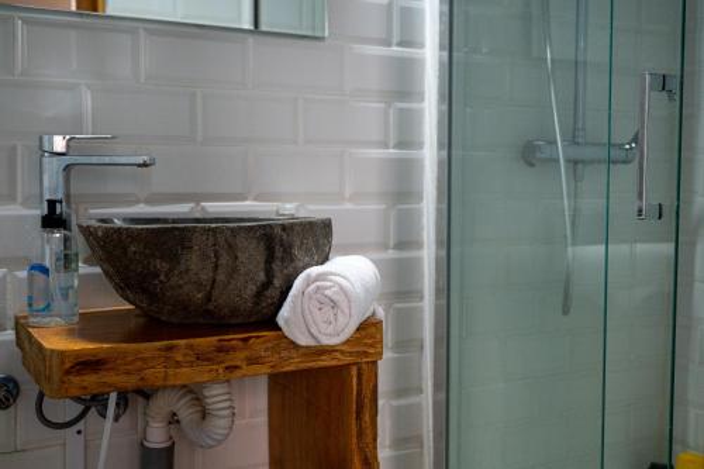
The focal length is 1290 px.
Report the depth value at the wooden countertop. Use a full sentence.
Looking through the camera, the wooden countertop is about 1.6m away.
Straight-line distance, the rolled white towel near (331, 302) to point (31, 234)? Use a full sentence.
A straight line from the rolled white towel near (331, 302) to point (31, 234) would be 0.5m long.
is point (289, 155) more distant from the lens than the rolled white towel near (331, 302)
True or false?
true
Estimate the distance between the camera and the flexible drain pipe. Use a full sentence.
The range from the camera to the flexible drain pipe is 1.9m.
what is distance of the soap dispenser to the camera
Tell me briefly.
The soap dispenser lies at roughly 1.8m from the camera.
